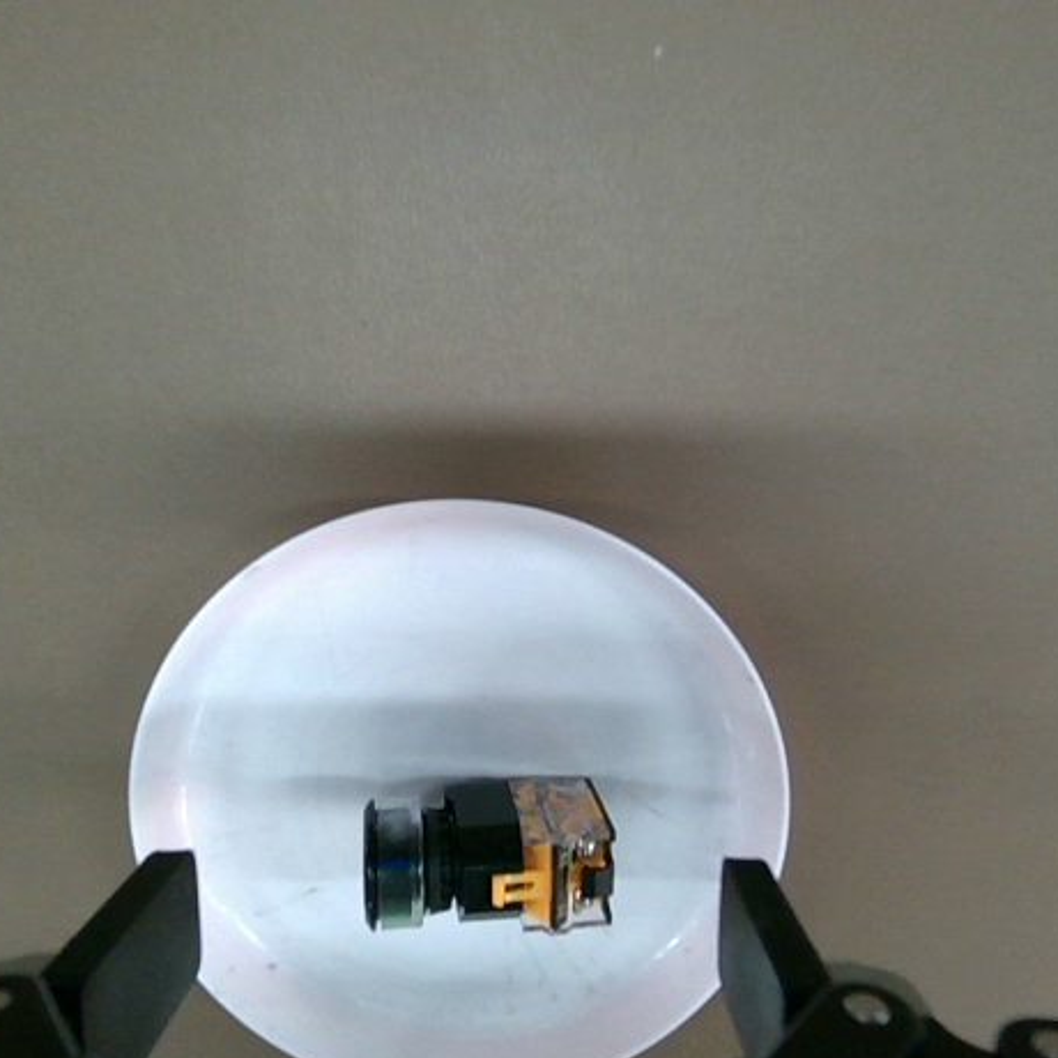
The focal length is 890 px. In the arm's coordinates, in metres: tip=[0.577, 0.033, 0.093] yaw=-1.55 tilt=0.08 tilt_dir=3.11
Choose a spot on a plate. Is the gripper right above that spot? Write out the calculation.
Plate: at (415, 645)
Spot straight below the gripper: (486, 694)
Gap right in the picture ~ -0.020 m
Gap up in the picture ~ 0.016 m
Picture right, in the arm's axes = (cos(yaw), sin(yaw)) = (cos(-1.55), sin(-1.55)) = (0.021, -1.000)
Picture up, in the arm's axes = (-sin(yaw), cos(yaw)) = (1.000, 0.021)
Move = gap right * picture right + gap up * picture up = -0.020 * (0.021, -1.000) + 0.016 * (1.000, 0.021) = (0.016, 0.020) m
Goal = tip + move = (0.577, 0.033) + (0.016, 0.020) = (0.593, 0.053) m
Length of the move = sqrt(0.016**2 + 0.020**2) = 0.026 m
Lined up (within 0.02 m)? 0.026 >= 0.02, so no
